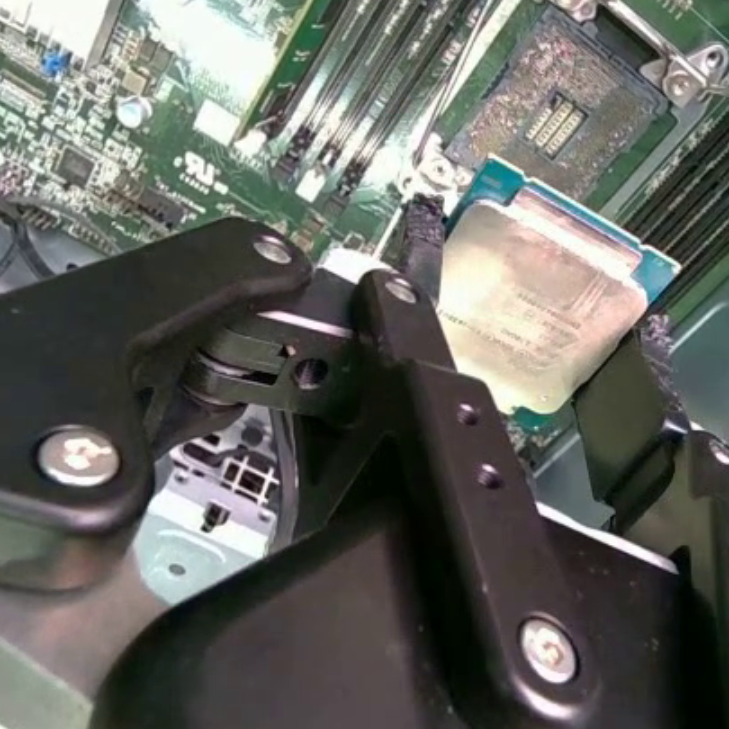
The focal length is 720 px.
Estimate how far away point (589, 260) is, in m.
0.138
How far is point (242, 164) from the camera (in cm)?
25.5
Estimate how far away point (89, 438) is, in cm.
6.3
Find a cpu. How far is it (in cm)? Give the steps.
Location: (530, 328)
Edges: (444, 247), (613, 350)
Span in pixels = √((613 − 444)² + (350 − 247)²) = 198 px
Physical span ≈ 4.2 cm
Distance = focal length × physical span / span in pixels = 720 × 4.2 / 198 = 15.3 cm
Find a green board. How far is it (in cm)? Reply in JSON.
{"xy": [78, 116], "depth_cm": 24.6}
